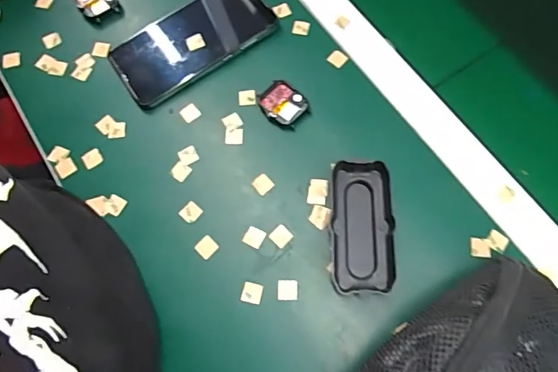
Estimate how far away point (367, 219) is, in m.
0.380
